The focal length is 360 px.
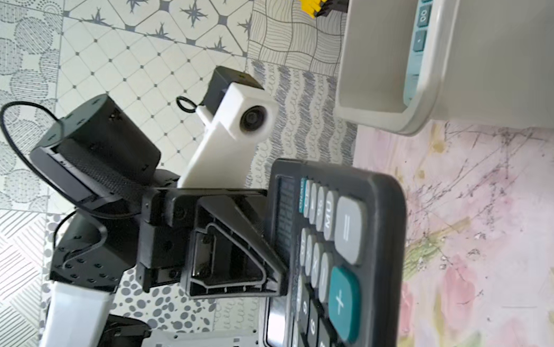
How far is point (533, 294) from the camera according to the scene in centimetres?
25.8

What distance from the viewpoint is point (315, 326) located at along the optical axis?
0.134 metres

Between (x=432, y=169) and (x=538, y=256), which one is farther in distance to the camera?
(x=432, y=169)

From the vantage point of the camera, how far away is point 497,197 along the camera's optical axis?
12.31 inches

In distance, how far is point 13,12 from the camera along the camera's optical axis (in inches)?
29.07

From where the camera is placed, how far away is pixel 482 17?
0.626 ft

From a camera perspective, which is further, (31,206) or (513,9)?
(31,206)

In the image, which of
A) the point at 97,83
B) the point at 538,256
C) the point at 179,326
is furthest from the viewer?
the point at 179,326

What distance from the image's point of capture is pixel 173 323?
32.91 inches

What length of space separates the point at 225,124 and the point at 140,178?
10.2 cm

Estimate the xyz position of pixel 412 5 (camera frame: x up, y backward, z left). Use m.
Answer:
(0.168, -0.365, -0.147)

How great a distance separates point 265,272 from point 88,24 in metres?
0.711

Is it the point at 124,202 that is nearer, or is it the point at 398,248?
the point at 398,248

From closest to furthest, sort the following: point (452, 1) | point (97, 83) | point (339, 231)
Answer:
point (339, 231), point (452, 1), point (97, 83)

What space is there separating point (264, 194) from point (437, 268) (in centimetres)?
25.1

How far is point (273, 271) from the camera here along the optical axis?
0.698 feet

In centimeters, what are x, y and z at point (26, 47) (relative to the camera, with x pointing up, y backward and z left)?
(21.3, -74.6, 44.8)

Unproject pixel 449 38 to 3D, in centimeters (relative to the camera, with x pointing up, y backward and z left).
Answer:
(6.9, -18.4, -9.6)

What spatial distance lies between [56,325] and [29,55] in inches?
20.85

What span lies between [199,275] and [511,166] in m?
0.280

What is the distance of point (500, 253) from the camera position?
0.987 ft

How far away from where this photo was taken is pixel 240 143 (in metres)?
0.256

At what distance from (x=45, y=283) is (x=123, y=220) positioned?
0.591 meters
